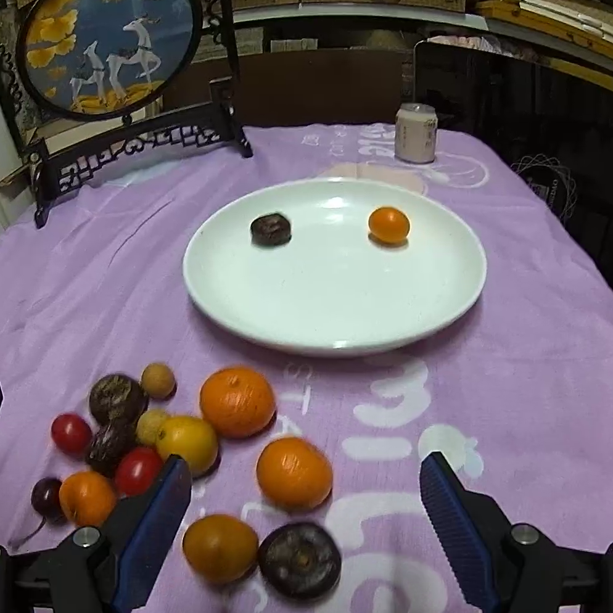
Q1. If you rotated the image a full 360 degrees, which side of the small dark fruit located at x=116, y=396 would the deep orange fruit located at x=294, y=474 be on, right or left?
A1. right

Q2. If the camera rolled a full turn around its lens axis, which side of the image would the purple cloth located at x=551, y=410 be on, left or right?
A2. right

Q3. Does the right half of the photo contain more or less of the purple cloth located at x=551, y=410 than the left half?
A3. more

